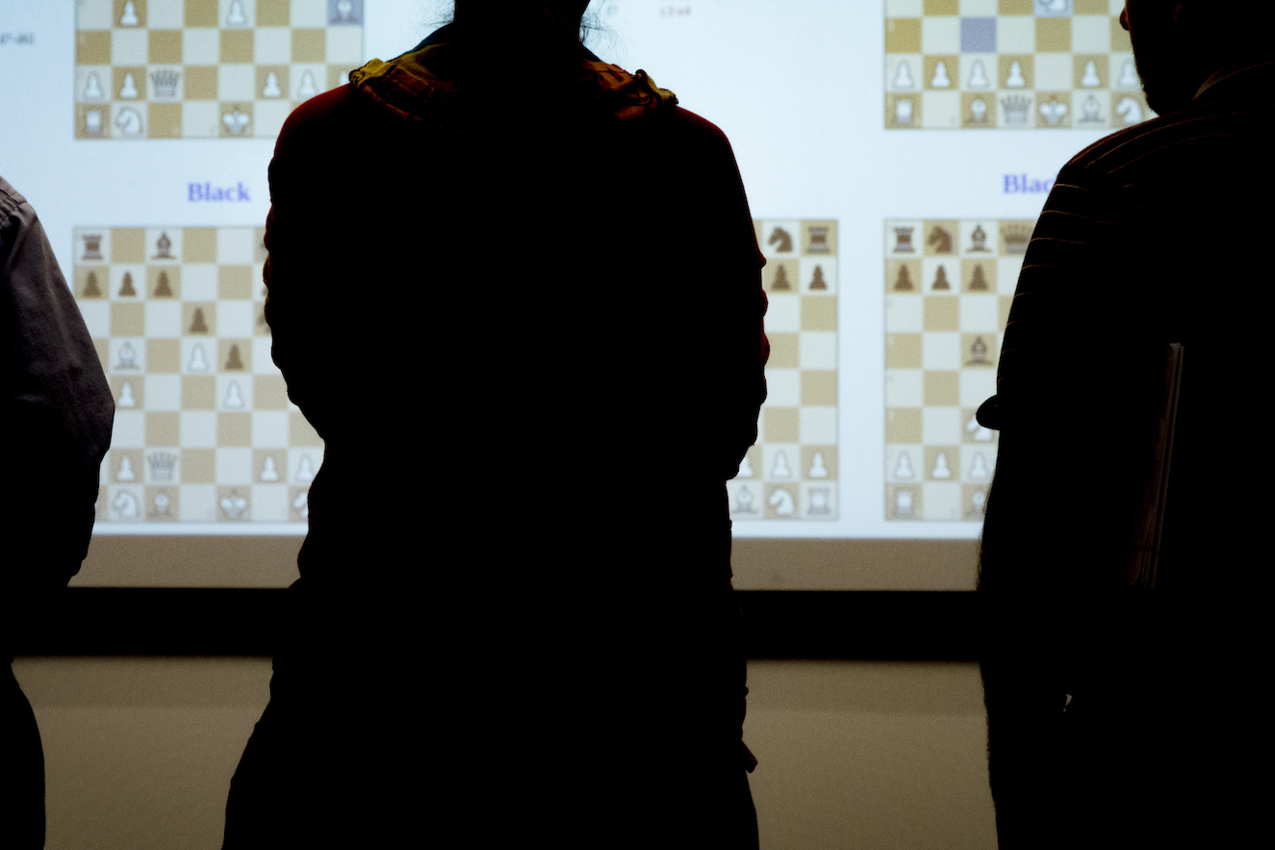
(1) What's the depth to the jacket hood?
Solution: Around 1.27 m
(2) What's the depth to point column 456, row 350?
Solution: Around 1.26 m
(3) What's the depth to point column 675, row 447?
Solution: Around 1.28 m
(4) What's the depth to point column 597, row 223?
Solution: Around 1.25 m
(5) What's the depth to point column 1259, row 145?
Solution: Around 1.21 m
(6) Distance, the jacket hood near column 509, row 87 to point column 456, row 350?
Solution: Around 0.25 m
